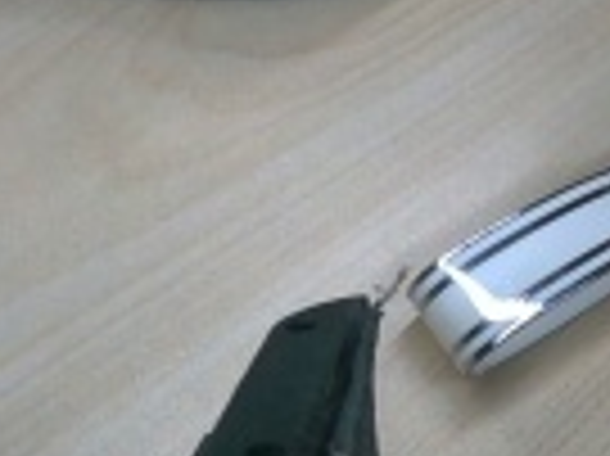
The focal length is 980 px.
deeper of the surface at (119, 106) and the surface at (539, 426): The surface at (119, 106).
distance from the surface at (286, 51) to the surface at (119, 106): 3.3cm.
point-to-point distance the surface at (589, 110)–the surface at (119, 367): 10.1cm.
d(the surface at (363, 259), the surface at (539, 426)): 4.2cm.
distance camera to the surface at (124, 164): 18.2cm.
